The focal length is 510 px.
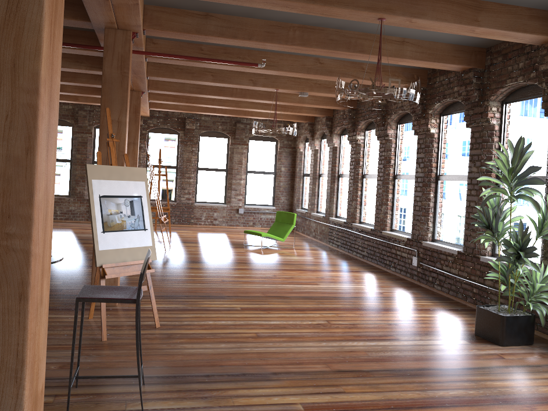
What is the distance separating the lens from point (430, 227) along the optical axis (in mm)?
8130

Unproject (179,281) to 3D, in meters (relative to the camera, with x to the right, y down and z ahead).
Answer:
(-1.35, 1.07, 7.36)

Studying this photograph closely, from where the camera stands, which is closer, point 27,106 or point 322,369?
point 27,106

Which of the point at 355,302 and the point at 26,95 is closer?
the point at 26,95

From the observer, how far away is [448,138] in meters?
7.88

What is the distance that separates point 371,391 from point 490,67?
182 inches

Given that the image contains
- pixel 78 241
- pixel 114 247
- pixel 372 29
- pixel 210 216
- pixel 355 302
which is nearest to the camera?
pixel 114 247

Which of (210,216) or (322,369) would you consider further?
(210,216)

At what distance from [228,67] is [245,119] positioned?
7.82 m

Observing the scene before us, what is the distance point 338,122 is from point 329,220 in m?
2.33

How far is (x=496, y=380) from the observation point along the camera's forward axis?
4.25m

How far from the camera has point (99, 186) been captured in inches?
189

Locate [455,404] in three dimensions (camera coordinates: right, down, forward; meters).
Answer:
(1.29, 1.42, 3.72)

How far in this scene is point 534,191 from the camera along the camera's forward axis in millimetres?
5076

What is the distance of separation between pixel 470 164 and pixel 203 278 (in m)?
4.12

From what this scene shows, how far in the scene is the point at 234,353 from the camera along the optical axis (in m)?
4.51

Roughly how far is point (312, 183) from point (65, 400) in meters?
10.9

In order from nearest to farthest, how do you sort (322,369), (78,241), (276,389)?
(276,389) < (322,369) < (78,241)

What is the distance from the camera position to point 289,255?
34.4 ft

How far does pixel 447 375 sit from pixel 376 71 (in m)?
2.65

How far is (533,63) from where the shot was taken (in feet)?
19.1

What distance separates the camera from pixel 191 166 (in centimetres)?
1501

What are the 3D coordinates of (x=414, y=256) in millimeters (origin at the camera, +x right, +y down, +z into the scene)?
(2236, 815, 8273)
